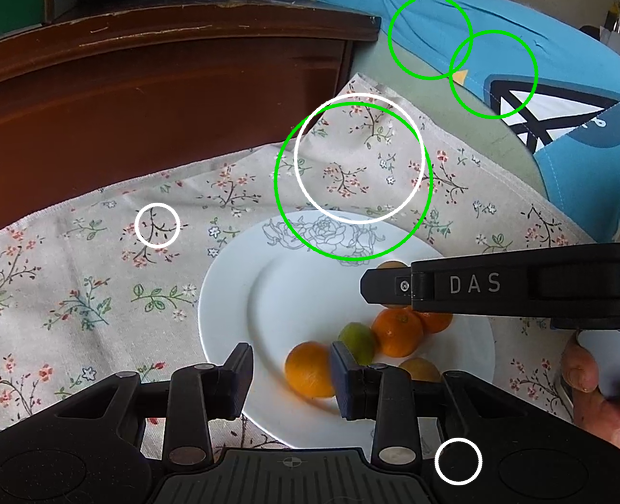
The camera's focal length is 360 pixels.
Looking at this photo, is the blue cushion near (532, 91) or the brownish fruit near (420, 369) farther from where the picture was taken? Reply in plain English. I'd go with the blue cushion.
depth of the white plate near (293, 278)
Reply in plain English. It's about 9.9 inches away.
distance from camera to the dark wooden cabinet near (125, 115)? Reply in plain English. Approximately 9.7 inches.
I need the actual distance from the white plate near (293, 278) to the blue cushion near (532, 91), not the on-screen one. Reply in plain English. It comes to 9.4 inches.
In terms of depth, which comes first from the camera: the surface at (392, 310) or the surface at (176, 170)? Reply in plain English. The surface at (392, 310) is the nearer one.
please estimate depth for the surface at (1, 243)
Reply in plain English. About 8.4 inches.
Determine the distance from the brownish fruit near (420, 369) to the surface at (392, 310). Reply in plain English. My estimate is 1.7 inches.
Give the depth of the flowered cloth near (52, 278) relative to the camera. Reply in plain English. I'd say 8.3 inches.
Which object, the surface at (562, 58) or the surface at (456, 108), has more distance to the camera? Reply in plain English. The surface at (456, 108) lies farther out.
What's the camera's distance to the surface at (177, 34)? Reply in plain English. Looks like 8.4 inches.
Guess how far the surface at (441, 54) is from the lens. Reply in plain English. It's roughly 10.7 inches from the lens.
